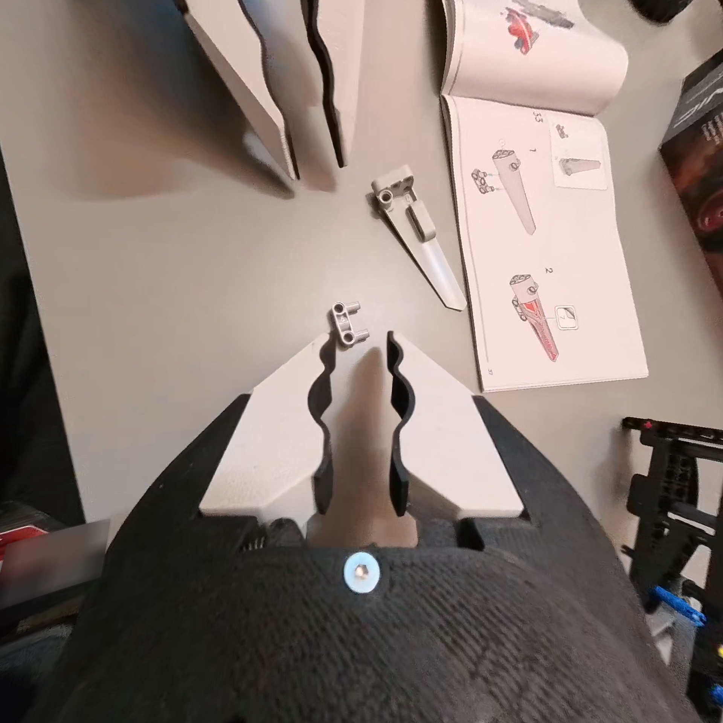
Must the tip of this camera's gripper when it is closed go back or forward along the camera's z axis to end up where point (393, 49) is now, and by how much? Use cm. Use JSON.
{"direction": "forward", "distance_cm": 4.4}

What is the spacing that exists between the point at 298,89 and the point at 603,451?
28.5 centimetres

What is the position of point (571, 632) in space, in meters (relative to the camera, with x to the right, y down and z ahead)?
(0.030, 0.039, 0.043)

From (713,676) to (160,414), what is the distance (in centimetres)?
26.0

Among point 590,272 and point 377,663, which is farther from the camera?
point 590,272

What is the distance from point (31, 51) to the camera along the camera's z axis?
14.8cm

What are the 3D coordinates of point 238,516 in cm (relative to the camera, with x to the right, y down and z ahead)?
(-2.5, 3.2, 6.2)

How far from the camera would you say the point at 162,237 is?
149 mm

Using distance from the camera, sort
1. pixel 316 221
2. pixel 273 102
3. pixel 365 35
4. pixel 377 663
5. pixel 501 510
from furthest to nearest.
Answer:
pixel 365 35, pixel 316 221, pixel 273 102, pixel 501 510, pixel 377 663

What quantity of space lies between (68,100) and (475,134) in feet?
0.731

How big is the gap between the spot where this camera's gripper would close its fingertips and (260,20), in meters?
0.197

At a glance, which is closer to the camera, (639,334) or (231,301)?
(231,301)

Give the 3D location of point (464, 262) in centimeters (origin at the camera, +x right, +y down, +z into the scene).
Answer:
(6.3, -6.0, 18.4)

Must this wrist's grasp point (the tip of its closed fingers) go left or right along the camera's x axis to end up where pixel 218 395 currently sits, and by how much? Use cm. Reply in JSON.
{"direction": "left", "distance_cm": 6.8}

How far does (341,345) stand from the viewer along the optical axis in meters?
0.162

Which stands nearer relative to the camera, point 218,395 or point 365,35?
point 218,395

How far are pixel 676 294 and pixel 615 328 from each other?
0.068 meters

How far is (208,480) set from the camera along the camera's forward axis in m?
0.068

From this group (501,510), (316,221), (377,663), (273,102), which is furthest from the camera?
(316,221)

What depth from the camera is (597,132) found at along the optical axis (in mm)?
220

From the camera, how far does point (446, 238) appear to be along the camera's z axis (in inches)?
7.32

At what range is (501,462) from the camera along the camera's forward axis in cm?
7.2

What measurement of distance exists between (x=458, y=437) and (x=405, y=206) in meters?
0.152

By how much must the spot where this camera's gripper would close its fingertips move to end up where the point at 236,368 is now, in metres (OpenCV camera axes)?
(-0.061, 0.018, -0.004)

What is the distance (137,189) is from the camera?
0.150 meters

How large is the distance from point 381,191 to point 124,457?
18.2cm

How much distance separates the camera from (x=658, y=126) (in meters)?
0.244
